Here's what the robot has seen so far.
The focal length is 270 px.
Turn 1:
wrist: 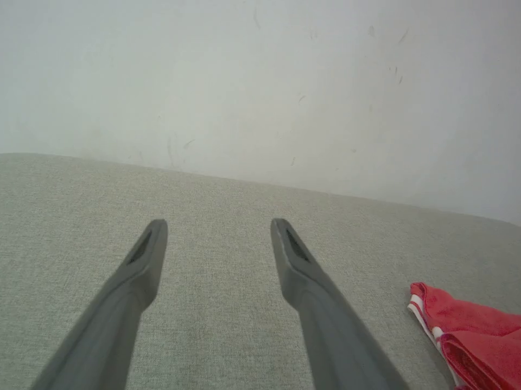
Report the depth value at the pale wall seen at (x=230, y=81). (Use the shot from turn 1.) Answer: 48.0 centimetres.
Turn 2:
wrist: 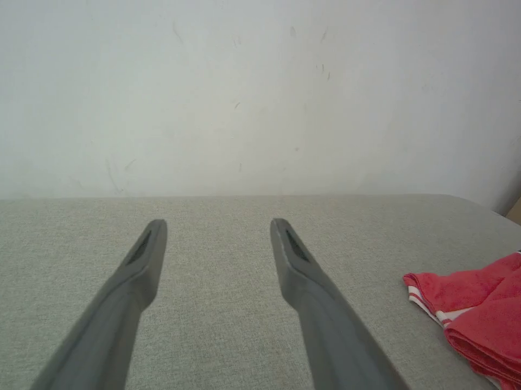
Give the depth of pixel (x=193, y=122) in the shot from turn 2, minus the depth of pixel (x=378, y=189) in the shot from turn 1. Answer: -18.8 centimetres.
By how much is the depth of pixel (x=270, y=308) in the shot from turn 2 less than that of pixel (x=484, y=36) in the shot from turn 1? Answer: 27.8 centimetres.
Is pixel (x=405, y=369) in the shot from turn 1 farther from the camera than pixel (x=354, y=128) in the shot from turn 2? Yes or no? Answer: No.
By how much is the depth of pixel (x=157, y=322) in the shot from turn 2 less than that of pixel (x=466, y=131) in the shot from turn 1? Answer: 42.4 centimetres.
